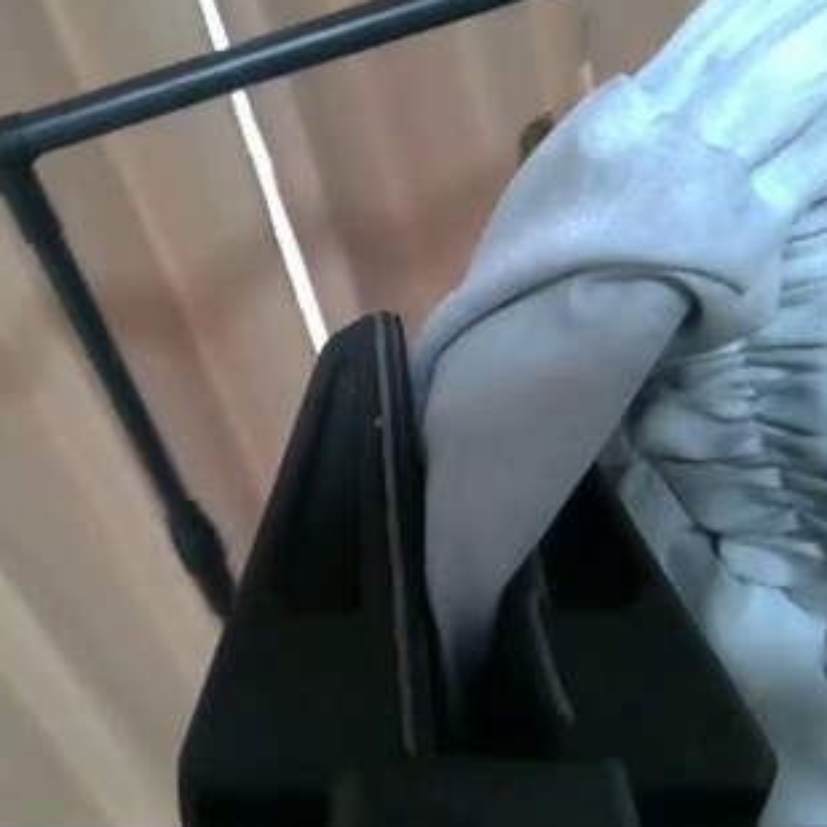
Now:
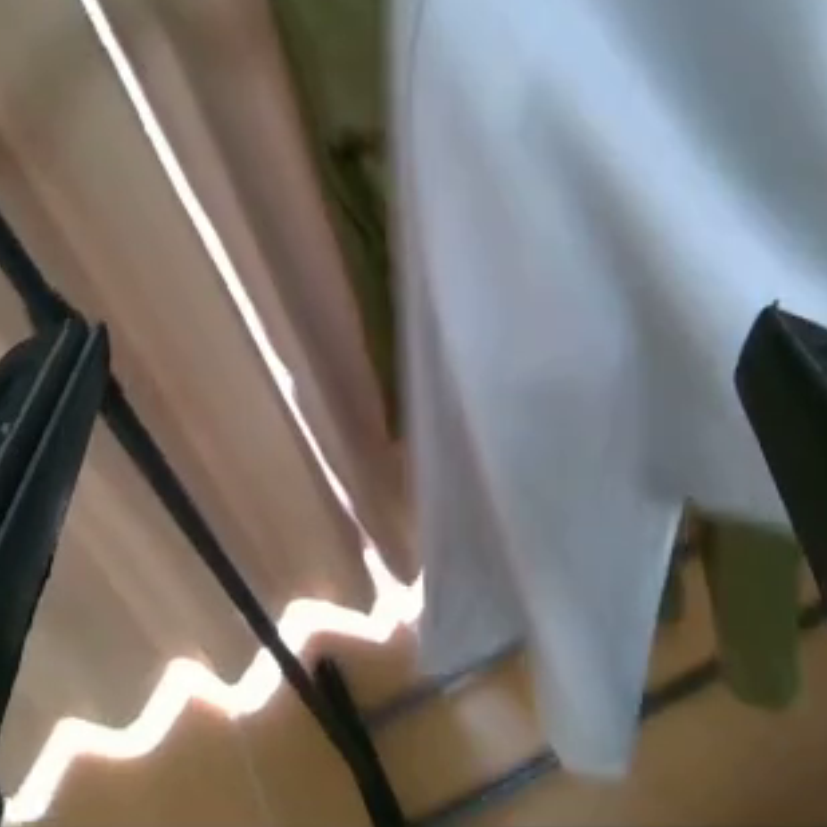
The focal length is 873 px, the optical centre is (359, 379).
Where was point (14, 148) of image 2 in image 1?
[189, 329]
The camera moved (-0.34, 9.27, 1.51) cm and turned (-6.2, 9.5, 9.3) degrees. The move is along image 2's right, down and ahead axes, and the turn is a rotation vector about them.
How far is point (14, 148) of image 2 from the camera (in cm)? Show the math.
In image 1: (189, 329)
Lens distortion: small
With the camera's turn undone = (189, 329) rotated by (6.2, -9.5, -9.3) degrees = (16, 271)
Disparity in y = 271 - 148 = 123 px
Pixels from centre = 271 - 379 = -108 px
Depth = (focal length * move down - pixels from centre * move ahead) / disparity = (873 * 9.27 - (-108) * 1.51) / 123 = (8092.71 - (-163.08)) / 123 = 8255.79 / 123 = 67.1 cm
